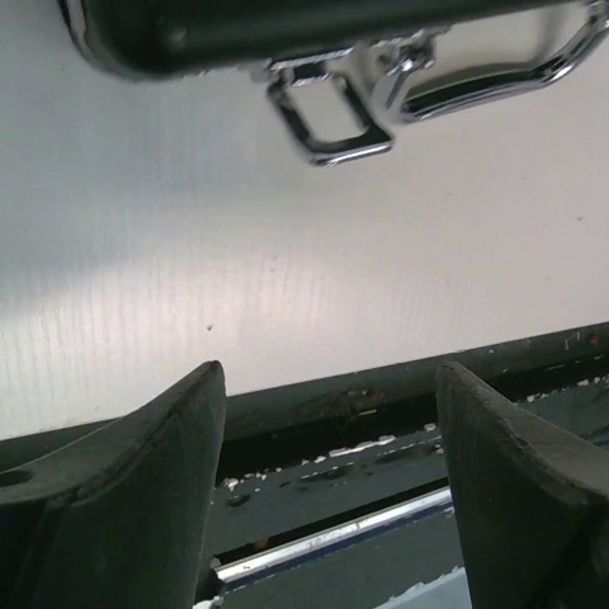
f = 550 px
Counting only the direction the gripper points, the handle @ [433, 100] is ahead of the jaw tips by 0.123 metres.
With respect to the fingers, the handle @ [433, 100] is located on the right.
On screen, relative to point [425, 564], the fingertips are higher.
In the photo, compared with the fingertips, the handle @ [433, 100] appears higher.
